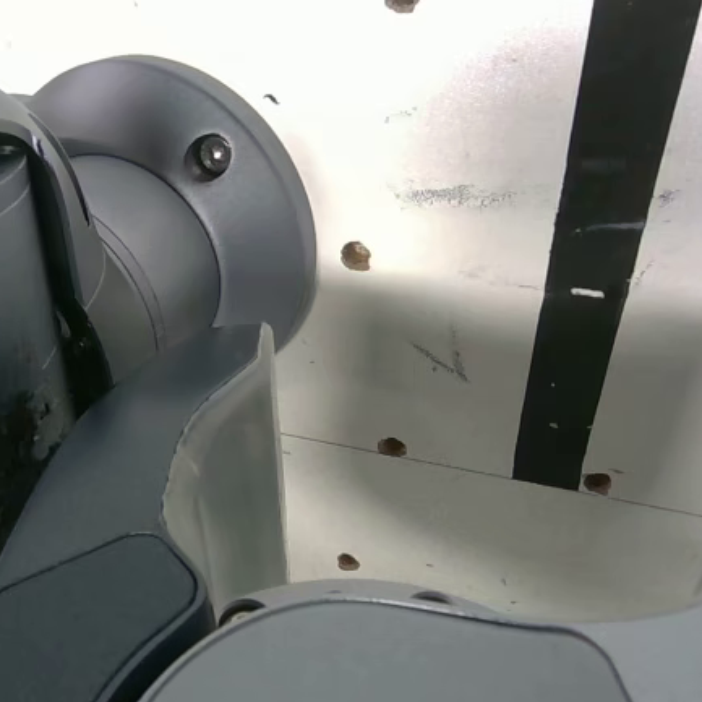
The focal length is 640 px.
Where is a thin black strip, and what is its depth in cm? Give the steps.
Pixel: (595, 243)
Endpoints: (555, 229), (639, 246)
Apparent size = sqrt((639 - 555)**2 + (246 - 229)**2) = 86 px
Physical size ~ 2.0 cm
Depth = focal length * physical size / apparent size = 640 * 2.0 / 86 = 14.9 cm
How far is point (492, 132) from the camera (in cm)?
15.2
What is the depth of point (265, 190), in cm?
16.9
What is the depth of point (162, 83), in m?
0.162
